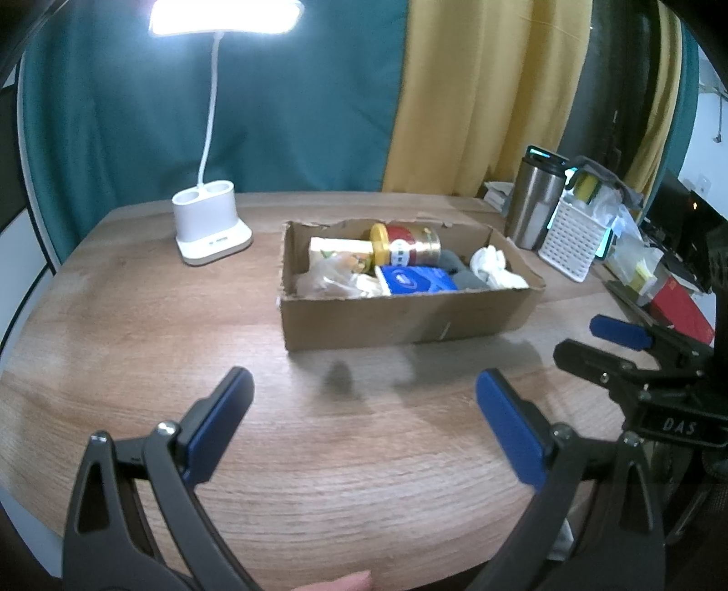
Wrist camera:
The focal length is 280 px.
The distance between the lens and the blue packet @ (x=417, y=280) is 25cm.
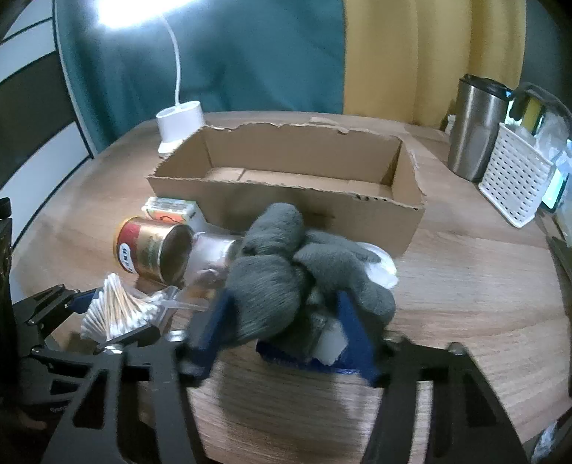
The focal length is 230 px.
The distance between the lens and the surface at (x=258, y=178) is 29cm.
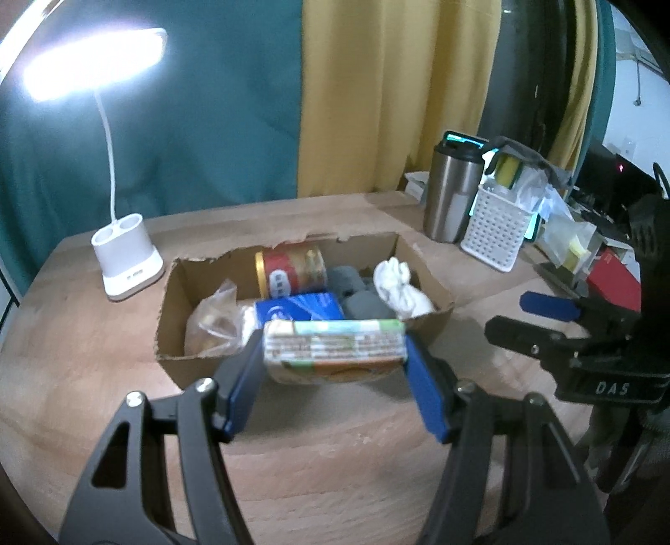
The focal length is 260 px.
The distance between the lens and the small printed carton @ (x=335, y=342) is 11cm.
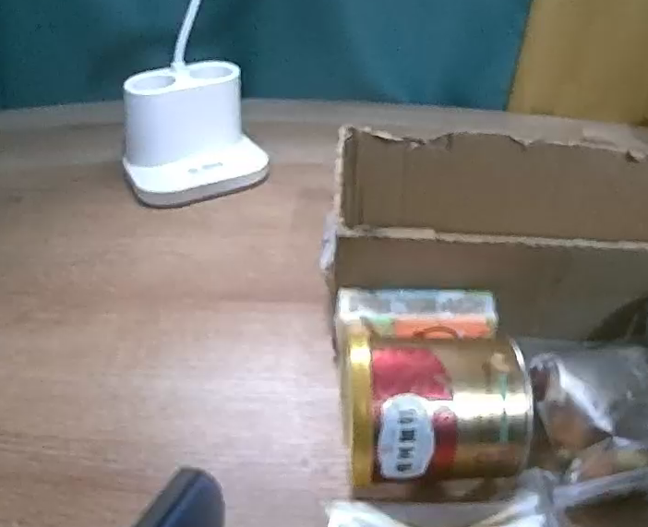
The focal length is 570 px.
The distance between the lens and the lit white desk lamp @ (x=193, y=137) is 41cm.
